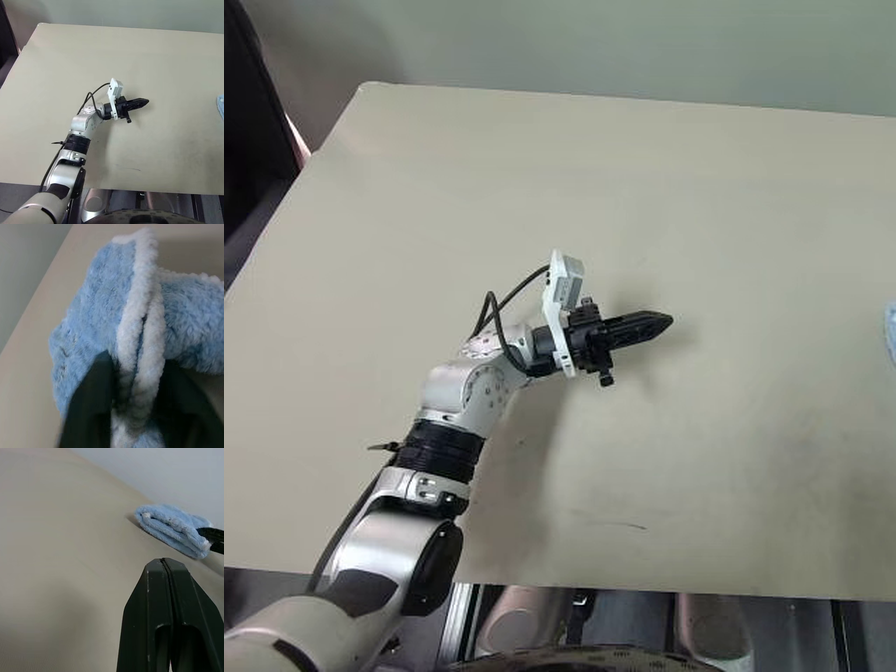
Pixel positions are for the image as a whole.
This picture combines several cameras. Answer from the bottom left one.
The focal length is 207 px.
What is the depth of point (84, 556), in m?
0.223
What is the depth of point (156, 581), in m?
0.070
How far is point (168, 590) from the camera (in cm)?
6.8
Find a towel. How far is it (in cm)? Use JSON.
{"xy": [171, 529], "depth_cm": 38.1}
